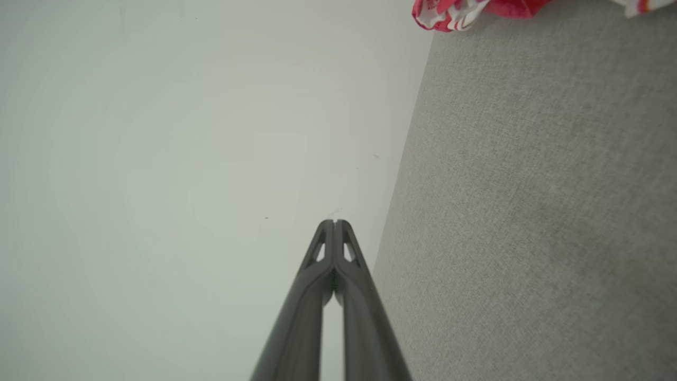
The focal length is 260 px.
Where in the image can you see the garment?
(459, 11)

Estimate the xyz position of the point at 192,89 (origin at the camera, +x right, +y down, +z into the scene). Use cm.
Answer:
(-23.2, -16.1, 41.1)

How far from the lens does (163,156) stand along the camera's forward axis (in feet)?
1.448

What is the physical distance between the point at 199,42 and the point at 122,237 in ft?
1.257

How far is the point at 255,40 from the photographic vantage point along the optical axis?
1.319 ft

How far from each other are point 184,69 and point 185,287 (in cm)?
38.5

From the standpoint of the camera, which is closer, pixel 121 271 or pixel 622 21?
pixel 622 21

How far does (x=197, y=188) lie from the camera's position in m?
0.442

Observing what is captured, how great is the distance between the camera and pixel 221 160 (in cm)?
44.5

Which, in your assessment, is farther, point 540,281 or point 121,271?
point 121,271

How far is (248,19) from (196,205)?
312mm

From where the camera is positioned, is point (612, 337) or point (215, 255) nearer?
point (612, 337)

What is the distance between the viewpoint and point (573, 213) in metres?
0.131

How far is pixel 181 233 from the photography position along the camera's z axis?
451 millimetres

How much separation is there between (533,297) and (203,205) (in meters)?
0.454

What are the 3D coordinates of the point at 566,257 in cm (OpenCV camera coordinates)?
(11.9, 3.5, 13.2)

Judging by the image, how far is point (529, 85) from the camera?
0.167 metres

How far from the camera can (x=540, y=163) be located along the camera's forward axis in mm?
150
